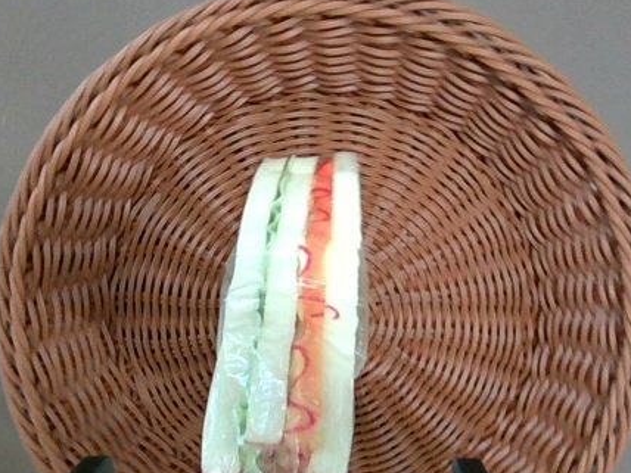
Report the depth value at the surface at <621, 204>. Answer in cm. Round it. Estimated at 24 centimetres.
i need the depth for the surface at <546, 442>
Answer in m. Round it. Close to 0.27 metres.
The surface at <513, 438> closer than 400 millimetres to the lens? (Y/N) Y
